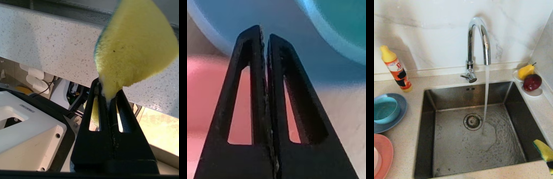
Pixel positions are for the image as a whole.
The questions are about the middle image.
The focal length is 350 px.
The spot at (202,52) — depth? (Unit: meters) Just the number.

0.209

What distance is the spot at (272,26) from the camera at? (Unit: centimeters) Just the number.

20.2

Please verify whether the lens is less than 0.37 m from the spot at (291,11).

Yes.

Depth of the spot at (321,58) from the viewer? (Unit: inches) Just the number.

7.9

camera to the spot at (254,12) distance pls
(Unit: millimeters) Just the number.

196

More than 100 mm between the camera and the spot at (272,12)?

Yes.

